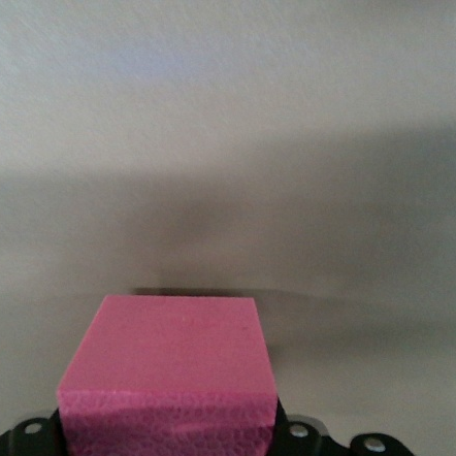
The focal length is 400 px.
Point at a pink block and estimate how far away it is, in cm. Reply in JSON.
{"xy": [168, 394], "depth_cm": 10.8}
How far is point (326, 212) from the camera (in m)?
0.158
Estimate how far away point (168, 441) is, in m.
0.113
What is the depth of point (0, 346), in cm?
18.0
